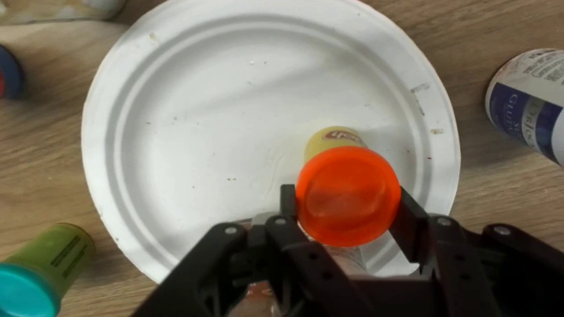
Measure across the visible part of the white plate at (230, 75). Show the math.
Physical span ≈ 20.1 cm
Opposite edges: (83, 160), (437, 77)
Apparent span = √((437 - 83)² + (160 - 77)²) = 364 px
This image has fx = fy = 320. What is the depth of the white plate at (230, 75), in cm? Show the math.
Distance from the camera = focal length · physical span / apparent span = 320 · 20.1 / 364 = 17.7 cm
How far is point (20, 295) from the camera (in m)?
0.195
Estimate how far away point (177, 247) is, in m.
0.231
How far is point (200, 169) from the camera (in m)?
0.209
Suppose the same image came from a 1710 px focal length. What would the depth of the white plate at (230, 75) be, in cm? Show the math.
Distance from the camera = focal length · physical span / apparent span = 1710 · 20.1 / 364 = 94.4 cm
